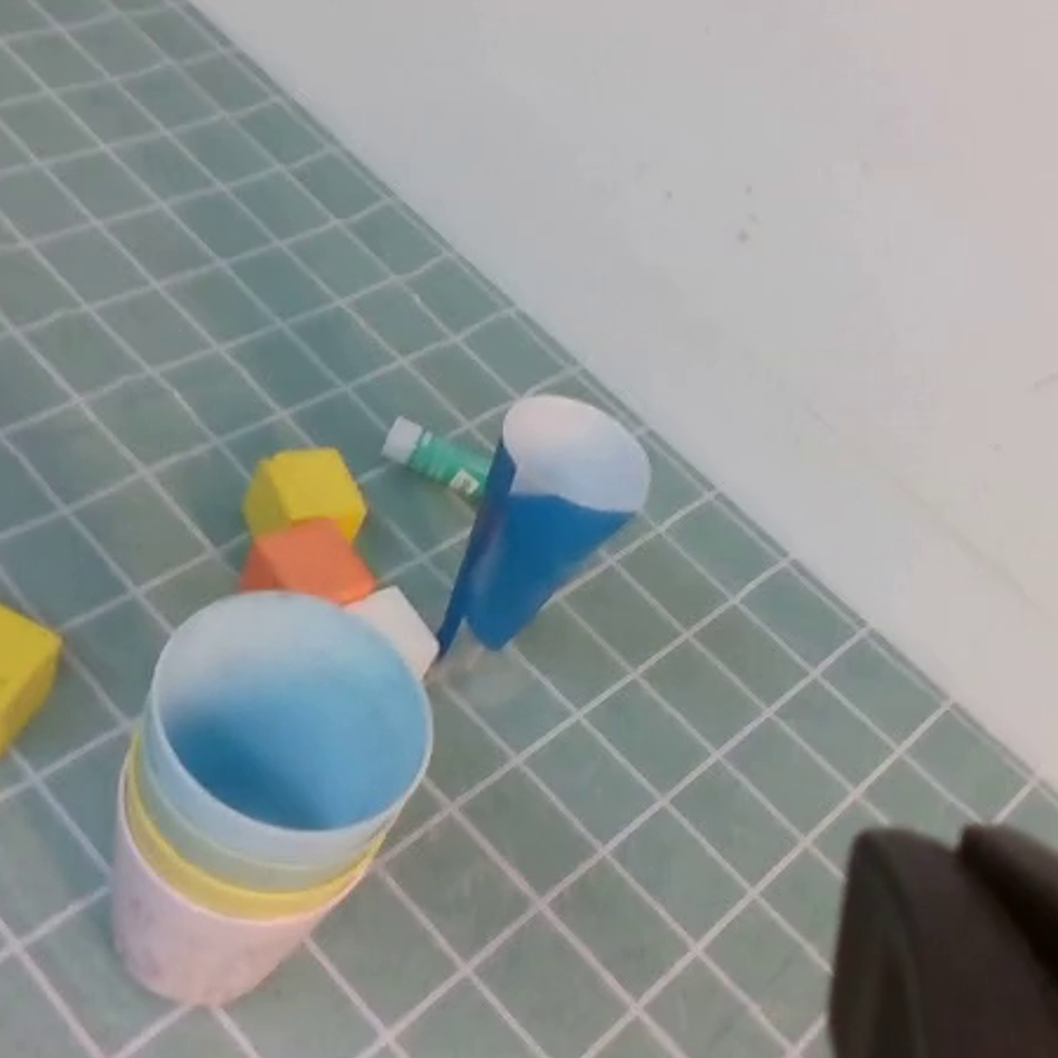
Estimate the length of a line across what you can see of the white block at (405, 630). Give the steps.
Real size ≈ 3.6 cm
Edge pixels: (370, 596), (434, 658)
Size in pixels = √((434 − 370)² + (658 − 596)²) = 89 px
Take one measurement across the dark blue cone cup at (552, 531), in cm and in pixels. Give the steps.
Real size ≈ 9.4 cm
Edge pixels: (523, 627), (591, 407)
Size in pixels = √((591 − 523)² + (627 − 407)²) = 230 px
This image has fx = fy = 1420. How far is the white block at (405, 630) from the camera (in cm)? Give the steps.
Depth = focal length × real size ÷ size in pixels = 1420 × 3.6 ÷ 89 = 57.4 cm
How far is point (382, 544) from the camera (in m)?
0.638
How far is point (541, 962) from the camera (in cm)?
52.8
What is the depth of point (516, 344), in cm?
76.6
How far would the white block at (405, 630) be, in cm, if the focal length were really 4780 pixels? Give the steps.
Depth = focal length × real size ÷ size in pixels = 4780 × 3.6 ÷ 89 = 193.3 cm
